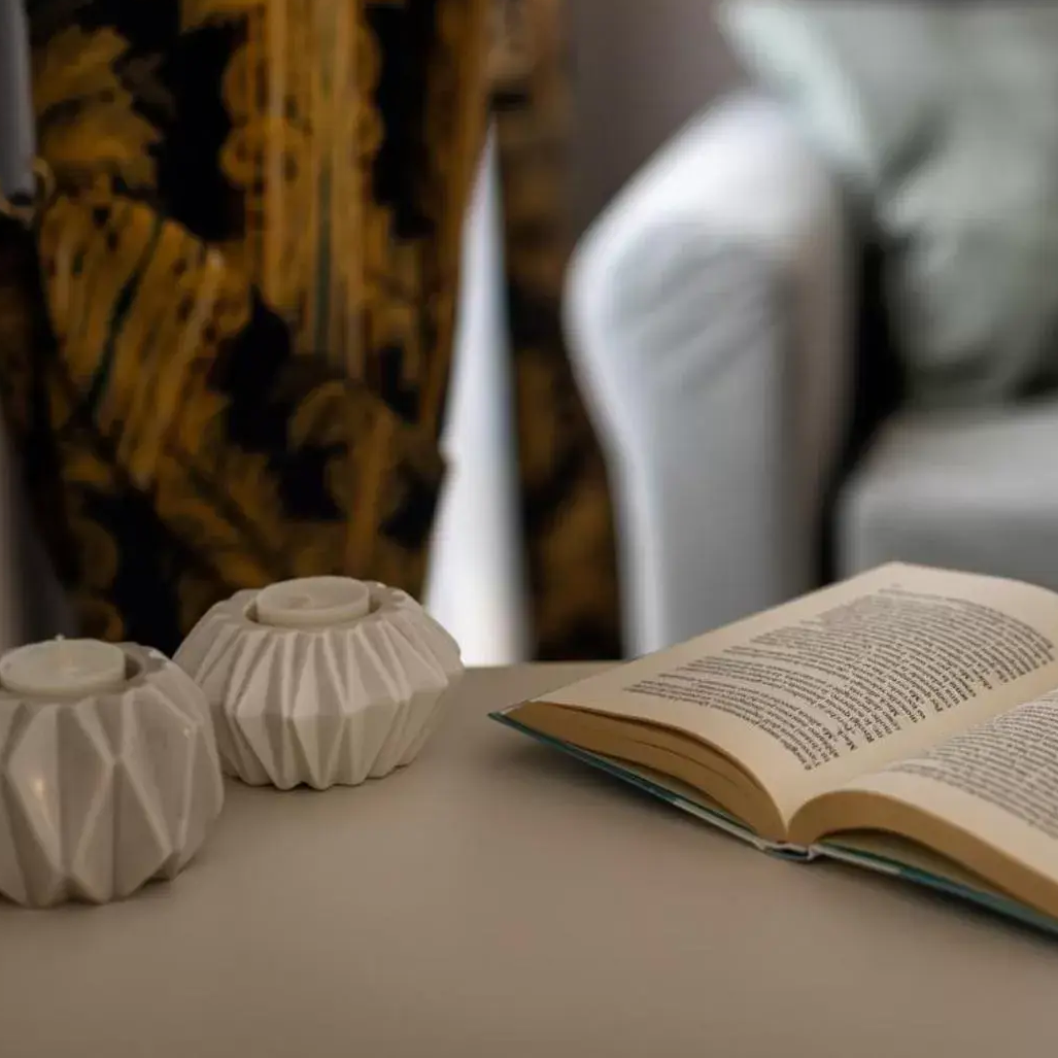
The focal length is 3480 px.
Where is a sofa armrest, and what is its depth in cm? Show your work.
Pixel: (718, 365)
Edges: (702, 630), (730, 99)
Size in the image = sqrt((730 - 702)^2 + (630 - 99)^2) = 532 px
True size: about 33.3 cm
Distance = focal length * true size / size in the image = 3480 * 33.3 / 532 = 217.8 cm
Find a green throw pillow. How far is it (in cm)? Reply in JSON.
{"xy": [1030, 183], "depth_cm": 239.9}
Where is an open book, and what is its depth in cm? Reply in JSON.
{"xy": [1002, 751], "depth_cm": 122.5}
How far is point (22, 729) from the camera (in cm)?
114.8
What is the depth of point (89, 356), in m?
1.36
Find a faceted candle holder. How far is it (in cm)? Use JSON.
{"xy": [72, 772], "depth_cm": 115.1}
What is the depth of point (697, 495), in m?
2.18
